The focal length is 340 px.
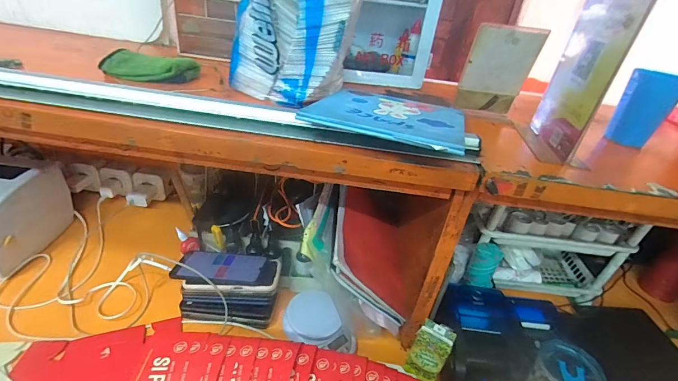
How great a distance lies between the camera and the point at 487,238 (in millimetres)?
709

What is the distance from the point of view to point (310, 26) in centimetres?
43.1

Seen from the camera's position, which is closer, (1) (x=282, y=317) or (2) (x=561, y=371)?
(2) (x=561, y=371)

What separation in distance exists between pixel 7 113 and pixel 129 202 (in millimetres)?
473

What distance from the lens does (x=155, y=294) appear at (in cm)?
67.3

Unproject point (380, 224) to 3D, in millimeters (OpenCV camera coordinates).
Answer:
(88, 72, 721)

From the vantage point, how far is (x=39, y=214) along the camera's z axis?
0.713 m

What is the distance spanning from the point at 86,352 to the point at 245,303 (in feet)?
0.856

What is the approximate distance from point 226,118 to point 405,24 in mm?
457

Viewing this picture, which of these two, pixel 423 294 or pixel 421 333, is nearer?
pixel 421 333

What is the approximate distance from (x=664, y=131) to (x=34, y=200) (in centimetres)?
125.6

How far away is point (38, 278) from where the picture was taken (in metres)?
0.677

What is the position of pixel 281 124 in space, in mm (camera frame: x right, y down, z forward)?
(-76, -87, 444)

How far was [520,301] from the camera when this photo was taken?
67.6 centimetres

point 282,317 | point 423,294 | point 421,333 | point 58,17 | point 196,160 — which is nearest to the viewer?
point 196,160

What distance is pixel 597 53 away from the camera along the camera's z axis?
16.50 inches

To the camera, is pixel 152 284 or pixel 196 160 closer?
pixel 196 160

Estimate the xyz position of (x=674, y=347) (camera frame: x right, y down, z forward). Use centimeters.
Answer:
(70.2, 32.7, 70.8)

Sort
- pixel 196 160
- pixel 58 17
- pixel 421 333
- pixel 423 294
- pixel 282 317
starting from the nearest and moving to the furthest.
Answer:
pixel 196 160 < pixel 421 333 < pixel 423 294 < pixel 282 317 < pixel 58 17

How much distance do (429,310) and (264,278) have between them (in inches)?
11.67

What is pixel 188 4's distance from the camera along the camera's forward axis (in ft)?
2.304

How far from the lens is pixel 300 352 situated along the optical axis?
1.531 ft

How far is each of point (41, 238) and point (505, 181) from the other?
2.968 ft
